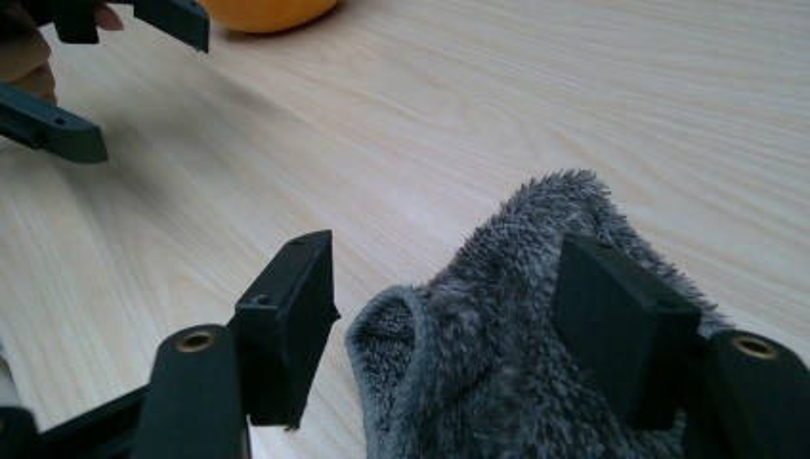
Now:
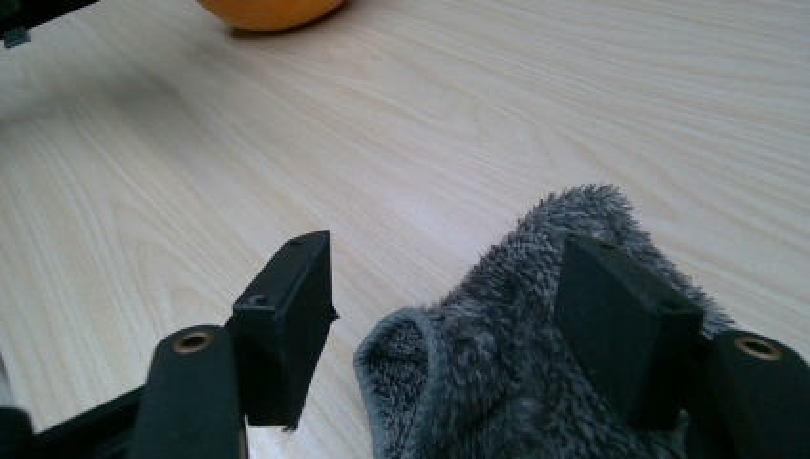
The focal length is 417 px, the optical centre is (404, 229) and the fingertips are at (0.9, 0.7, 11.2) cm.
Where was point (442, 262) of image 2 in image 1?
[430, 248]
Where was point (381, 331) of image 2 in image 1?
[371, 310]
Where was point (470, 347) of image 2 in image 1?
[456, 322]
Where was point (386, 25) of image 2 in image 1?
[377, 27]
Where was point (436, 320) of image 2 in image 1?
[423, 297]
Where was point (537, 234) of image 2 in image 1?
[518, 215]
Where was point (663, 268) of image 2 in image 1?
[638, 247]
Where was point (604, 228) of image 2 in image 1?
[582, 209]
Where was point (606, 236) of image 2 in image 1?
[584, 217]
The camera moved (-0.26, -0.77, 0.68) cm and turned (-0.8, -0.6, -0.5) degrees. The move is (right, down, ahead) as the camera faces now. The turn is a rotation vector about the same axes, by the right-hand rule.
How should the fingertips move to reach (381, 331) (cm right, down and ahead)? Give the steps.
Same point in image 1: (371, 310)
Lens distortion: small
Without the rotation = (371, 310) rotated by (0.8, 0.6, 0.5) degrees = (375, 304)
Parallax in y = 304 - 331 = -27 px
Pixels from centre = 304 - 229 = 75 px
Depth = (focal length × move down - pixels from centre × move ahead) / parallax = (417 × (-0.77) - 75 × 0.68) / (-27) = (-321.09 - 51) / (-27) = -372.09 / (-27) = 13.8 cm
Right of the camera = (x - centre x) × depth / focal length = (381 - 404) × 13.8 / 417 = -0.8 cm
Down from the camera = (y - centre y) × depth / focal length = (331 - 229) × 13.8 / 417 = 3.4 cm
From the fingertips = (right, down, depth) - fingertips = (-0.8, 3.4, 13.8) - (0.9, 0.7, 11.2) = (-1.7, 2.7, 2.6) cm
Between the fingers? no
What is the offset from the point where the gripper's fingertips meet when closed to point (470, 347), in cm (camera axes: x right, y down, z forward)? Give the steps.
Same point in image 1: (456, 322)
Lens distortion: small
Without the rotation = (456, 322) rotated by (0.8, 0.6, 0.5) degrees = (459, 316)
Parallax in y = 316 - 347 = -31 px
Pixels from centre = 316 - 229 = 87 px
Depth = (focal length × move down - pixels from centre × move ahead) / parallax = (417 × (-0.77) - 87 × 0.68) / (-31) = (-321.09 - 59.16) / (-31) = -380.25 / (-31) = 12.3 cm
Right of the camera = (x - centre x) × depth / focal length = (470 - 404) × 12.3 / 417 = 1.9 cm
Down from the camera = (y - centre y) × depth / focal length = (347 - 229) × 12.3 / 417 = 3.5 cm
From the fingertips = (right, down, depth) - fingertips = (1.9, 3.5, 12.3) - (0.9, 0.7, 11.2) = (1.0, 2.8, 1.1) cm
Between the fingers? no
